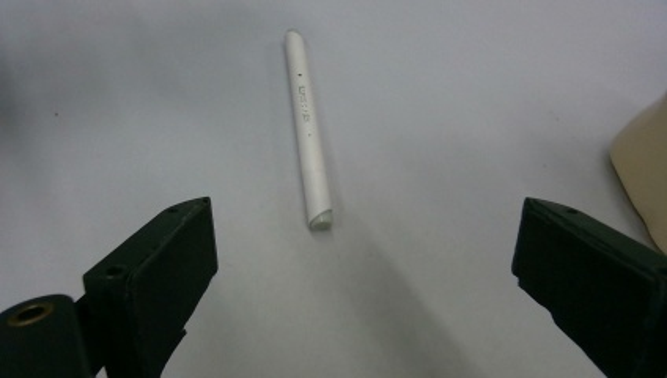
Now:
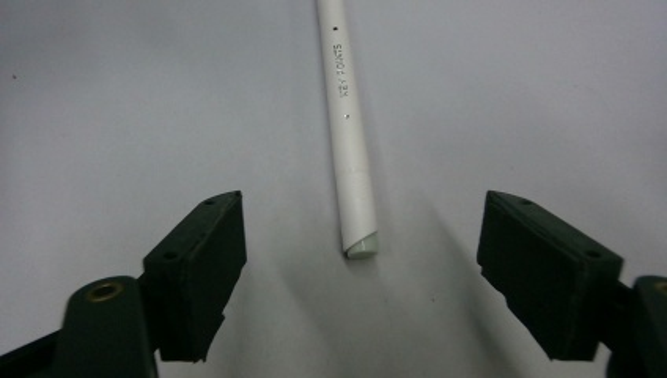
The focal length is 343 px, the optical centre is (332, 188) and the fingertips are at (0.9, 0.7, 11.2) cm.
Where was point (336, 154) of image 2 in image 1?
[302, 160]
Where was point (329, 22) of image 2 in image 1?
[295, 71]
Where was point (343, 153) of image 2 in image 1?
[307, 159]
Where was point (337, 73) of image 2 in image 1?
[301, 106]
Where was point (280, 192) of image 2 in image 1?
[263, 190]
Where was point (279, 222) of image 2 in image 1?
[263, 209]
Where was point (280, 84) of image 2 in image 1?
[261, 115]
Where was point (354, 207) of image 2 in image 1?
[314, 194]
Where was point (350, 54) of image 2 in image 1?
[310, 92]
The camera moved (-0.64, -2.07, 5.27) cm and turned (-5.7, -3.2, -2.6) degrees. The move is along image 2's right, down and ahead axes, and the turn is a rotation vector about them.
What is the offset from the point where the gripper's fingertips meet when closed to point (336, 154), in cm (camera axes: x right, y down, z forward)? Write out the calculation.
Same point in image 1: (302, 160)
Lens distortion: small
Without the rotation = (302, 160) rotated by (5.7, 3.2, 2.6) degrees = (323, 124)
Parallax in y = 124 - 154 = -30 px
Pixels from centre = 124 - 188 = -64 px
Depth = (focal length * move down - pixels from centre * move ahead) / parallax = (343 * (-2.07) - (-64) * 5.27) / (-30) = (-710.01 - (-337.28)) / (-30) = -372.73 / (-30) = 12.4 cm
Right of the camera = (x - centre x) * depth / focal length = (336 - 332) * 12.4 / 343 = 0.1 cm
Down from the camera = (y - centre y) * depth / focal length = (154 - 188) * 12.4 / 343 = -1.2 cm
Offset = (right, down, depth) - fingertips = (0.1, -1.2, 12.4) - (0.9, 0.7, 11.2) = (-0.8, -1.9, 1.2) cm
Would the fingertips close on that exact spot? no
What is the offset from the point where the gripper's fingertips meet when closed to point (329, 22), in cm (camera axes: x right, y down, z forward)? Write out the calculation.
Same point in image 1: (295, 71)
Lens distortion: small
Without the rotation = (295, 71) rotated by (5.7, 3.2, 2.6) degrees = (320, 31)
Parallax in x = 320 - 329 = -9 px, too small to triangulate
Estimated depth ~ 15.8 cm
Right of the camera = (x - centre x) * depth / focal length = (329 - 332) * 15.8 / 343 = -0.1 cm
Down from the camera = (y - centre y) * depth / focal length = (22 - 188) * 15.8 / 343 = -7.6 cm
Offset = (right, down, depth) - fingertips = (-0.1, -7.6, 15.8) - (0.9, 0.7, 11.2) = (-1.0, -8.3, 4.6) cm
Would the fingertips close on that exact spot? no
